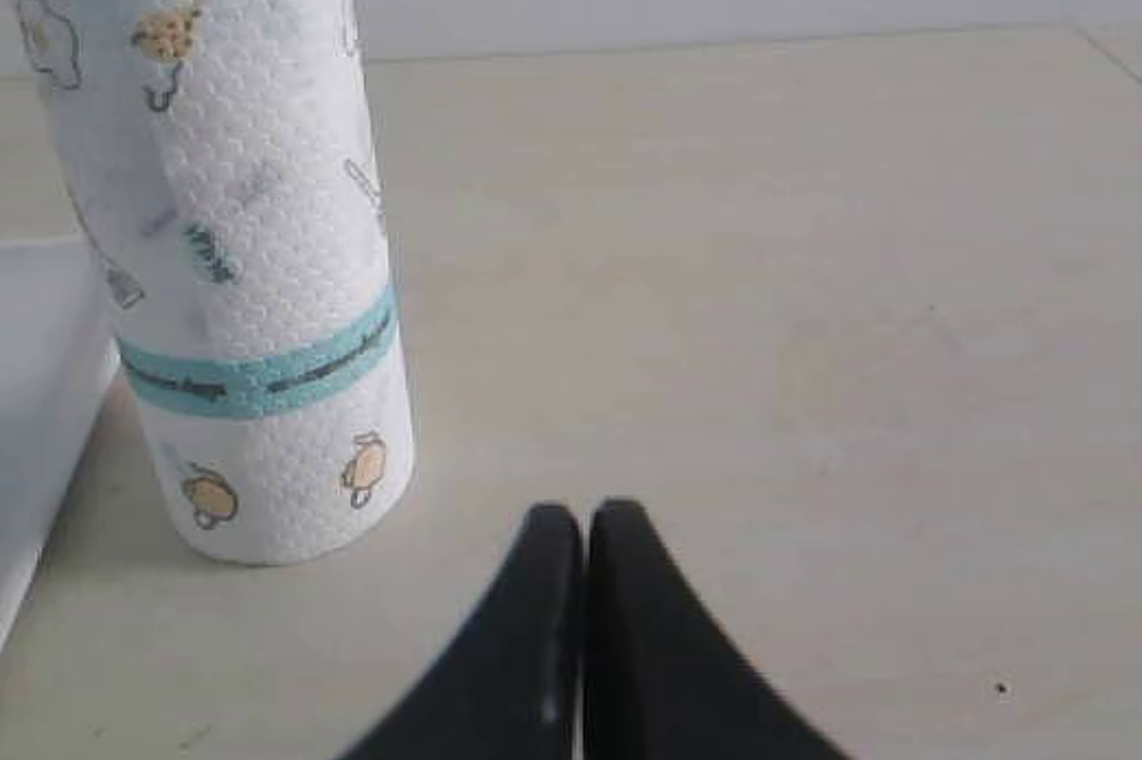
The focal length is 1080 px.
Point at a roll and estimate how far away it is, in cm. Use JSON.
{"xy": [224, 185], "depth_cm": 26.9}
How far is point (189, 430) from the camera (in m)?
0.314
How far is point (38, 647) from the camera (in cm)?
32.1
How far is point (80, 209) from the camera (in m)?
0.283
